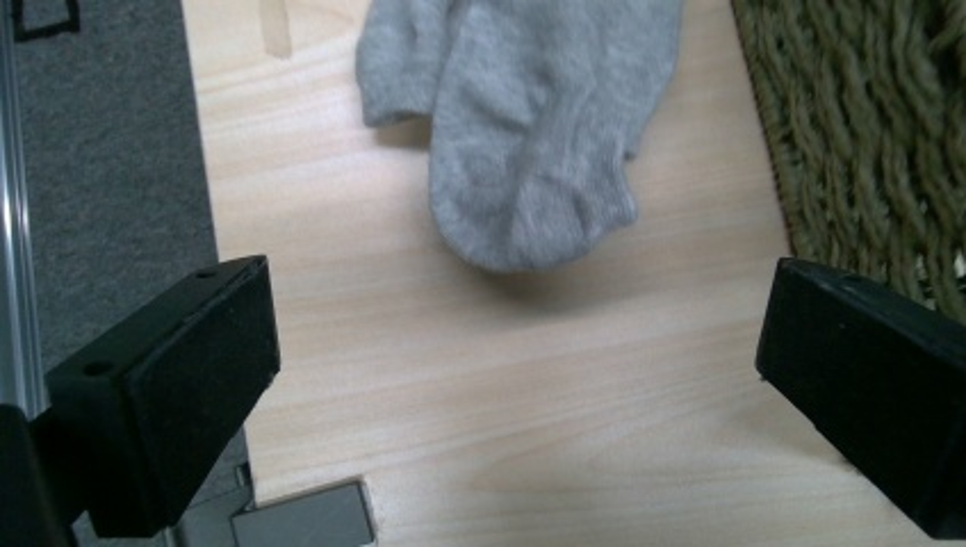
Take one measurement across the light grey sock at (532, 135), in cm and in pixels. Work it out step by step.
Real size ≈ 7.0 cm
Opposite edges: (434, 135), (639, 135)
Apparent size = 639 - 434 = 205 px
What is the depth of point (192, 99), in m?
0.829
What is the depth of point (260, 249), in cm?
17.2
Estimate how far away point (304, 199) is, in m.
0.173
